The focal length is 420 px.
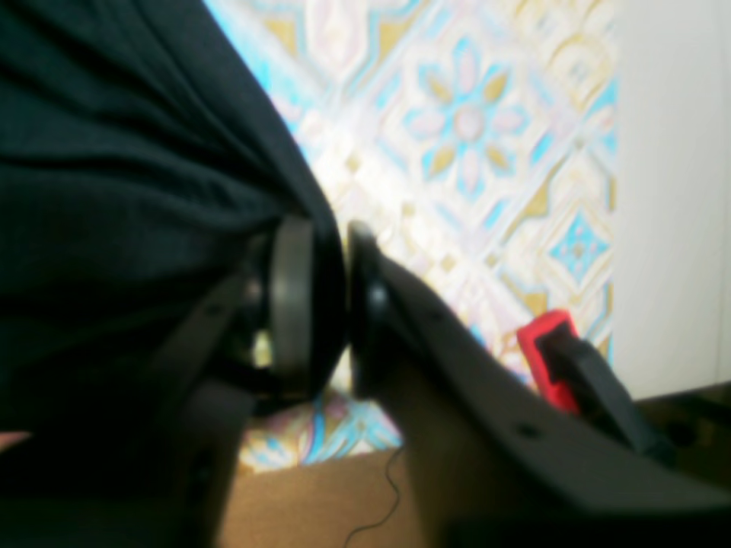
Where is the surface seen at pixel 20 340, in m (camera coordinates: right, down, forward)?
(-0.125, 0.024, 0.138)

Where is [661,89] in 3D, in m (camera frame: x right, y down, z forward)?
(0.159, -0.100, 0.243)

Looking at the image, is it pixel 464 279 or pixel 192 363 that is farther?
pixel 464 279

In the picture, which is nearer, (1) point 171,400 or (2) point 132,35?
(1) point 171,400

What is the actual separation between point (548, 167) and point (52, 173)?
0.221 metres

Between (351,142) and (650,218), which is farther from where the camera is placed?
(650,218)

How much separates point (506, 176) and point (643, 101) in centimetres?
9.4

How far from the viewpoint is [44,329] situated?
5.56 inches

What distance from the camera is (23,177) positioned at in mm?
134

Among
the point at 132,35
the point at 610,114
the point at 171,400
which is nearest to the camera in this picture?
the point at 171,400

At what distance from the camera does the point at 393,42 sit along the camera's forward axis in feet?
0.618

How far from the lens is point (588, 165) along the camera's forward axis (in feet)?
0.759

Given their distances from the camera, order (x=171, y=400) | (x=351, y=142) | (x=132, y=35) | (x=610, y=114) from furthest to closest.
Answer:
(x=610, y=114)
(x=351, y=142)
(x=132, y=35)
(x=171, y=400)

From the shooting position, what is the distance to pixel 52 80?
0.134 meters

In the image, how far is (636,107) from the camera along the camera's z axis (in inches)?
9.39

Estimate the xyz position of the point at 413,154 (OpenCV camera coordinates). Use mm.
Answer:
(22, -55, 196)

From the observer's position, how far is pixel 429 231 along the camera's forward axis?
20.3 cm

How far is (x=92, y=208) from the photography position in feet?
0.464

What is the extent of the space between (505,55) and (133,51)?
165mm

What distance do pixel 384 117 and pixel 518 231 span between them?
0.089 m

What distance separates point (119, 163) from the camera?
0.472 feet

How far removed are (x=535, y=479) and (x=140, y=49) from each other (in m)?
0.167

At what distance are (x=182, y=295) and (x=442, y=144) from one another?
0.442 ft
